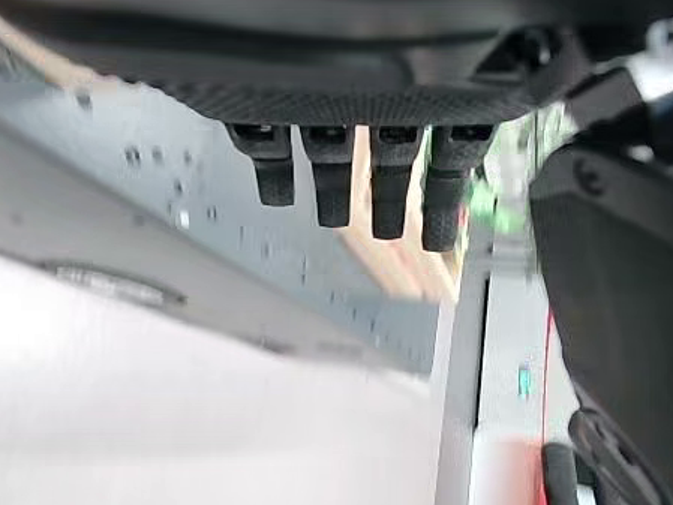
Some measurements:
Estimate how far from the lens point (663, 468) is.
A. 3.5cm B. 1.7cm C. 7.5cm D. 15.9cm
C.
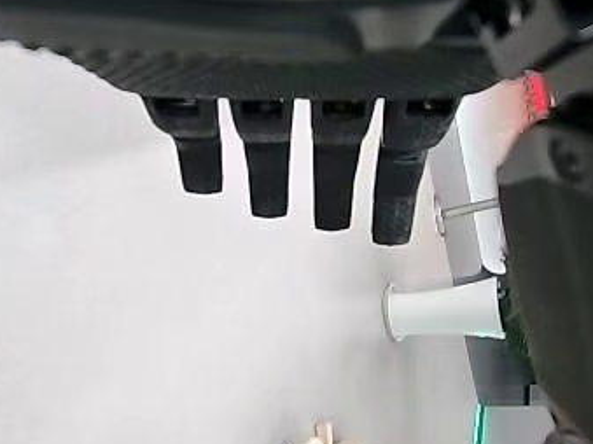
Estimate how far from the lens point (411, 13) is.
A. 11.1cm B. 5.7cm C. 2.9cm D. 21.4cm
B.
